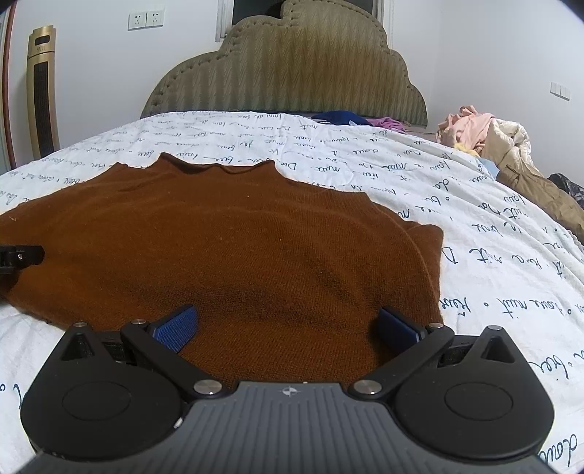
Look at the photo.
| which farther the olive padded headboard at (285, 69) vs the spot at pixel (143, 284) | the olive padded headboard at (285, 69) |
